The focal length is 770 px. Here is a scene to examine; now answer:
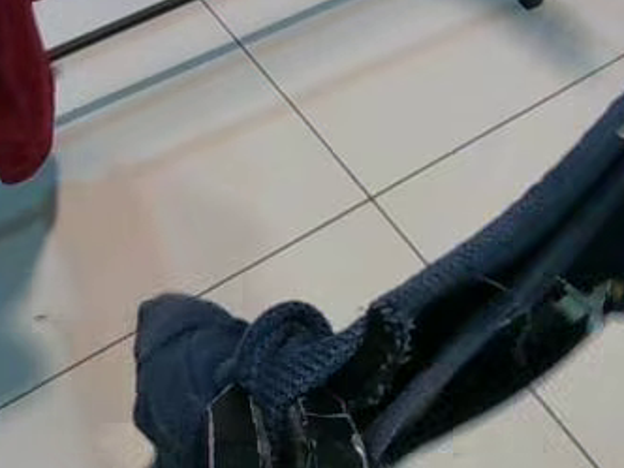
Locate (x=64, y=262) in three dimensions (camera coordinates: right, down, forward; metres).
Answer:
(-0.289, 0.032, 0.865)

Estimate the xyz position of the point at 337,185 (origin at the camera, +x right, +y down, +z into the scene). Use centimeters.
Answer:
(3.0, -6.0, 95.7)

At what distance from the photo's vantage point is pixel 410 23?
1108 millimetres

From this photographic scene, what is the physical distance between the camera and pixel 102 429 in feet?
2.556

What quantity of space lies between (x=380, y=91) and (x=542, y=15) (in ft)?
0.924

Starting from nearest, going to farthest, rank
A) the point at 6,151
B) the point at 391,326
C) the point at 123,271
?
the point at 391,326 → the point at 6,151 → the point at 123,271

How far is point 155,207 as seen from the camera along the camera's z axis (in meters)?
0.912

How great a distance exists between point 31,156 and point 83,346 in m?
0.236

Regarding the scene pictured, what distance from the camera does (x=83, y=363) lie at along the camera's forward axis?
0.811m

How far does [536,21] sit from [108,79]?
60.4 centimetres

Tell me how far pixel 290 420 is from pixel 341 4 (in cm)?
107.9

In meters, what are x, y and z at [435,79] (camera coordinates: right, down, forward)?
(0.161, -0.205, 1.061)

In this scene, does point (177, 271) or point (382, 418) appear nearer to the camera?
point (382, 418)

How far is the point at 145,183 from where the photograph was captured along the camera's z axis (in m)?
0.927

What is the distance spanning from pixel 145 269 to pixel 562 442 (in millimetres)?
501

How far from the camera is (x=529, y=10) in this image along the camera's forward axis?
1147 mm

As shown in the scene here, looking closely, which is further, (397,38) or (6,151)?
(397,38)

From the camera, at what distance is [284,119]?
3.270 ft

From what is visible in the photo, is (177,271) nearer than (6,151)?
No

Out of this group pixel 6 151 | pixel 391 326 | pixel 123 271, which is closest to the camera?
pixel 391 326

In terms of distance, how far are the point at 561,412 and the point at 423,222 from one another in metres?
0.267

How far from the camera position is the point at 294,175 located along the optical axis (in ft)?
3.138

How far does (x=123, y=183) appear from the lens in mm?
923
